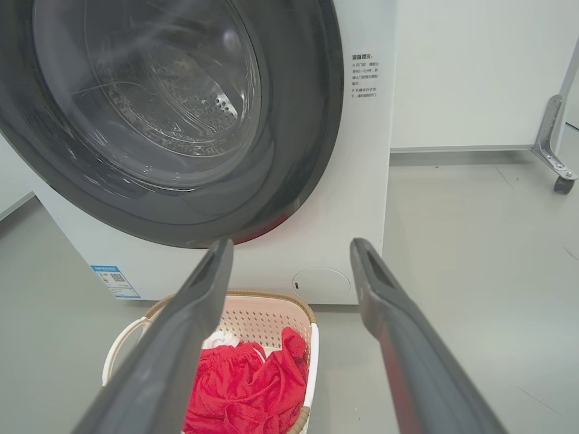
[request] How far does the camera sit from the surface at (569, 179), in cm?
[reply] 83.2 cm
[request] The surface at (278, 327) — depth, in cm?
[reply] 50.1 cm
[request] How far does the camera sit from the surface at (455, 47), in cm?
[reply] 85.2 cm
[request] Tell me the distance from the camera to the surface at (43, 132). (Unit: cm)
[reply] 45.3 cm
[request] is the surface at (252, 43) more distant from the lens than the surface at (558, 103)
(Y/N)
[reply] N
[request] distance camera the surface at (254, 105)
(Unit: cm)
[reply] 40.2 cm
[request] Based on this photo, what's the distance between the surface at (278, 327) and the surface at (252, 43), in cm?
[reply] 41.1 cm
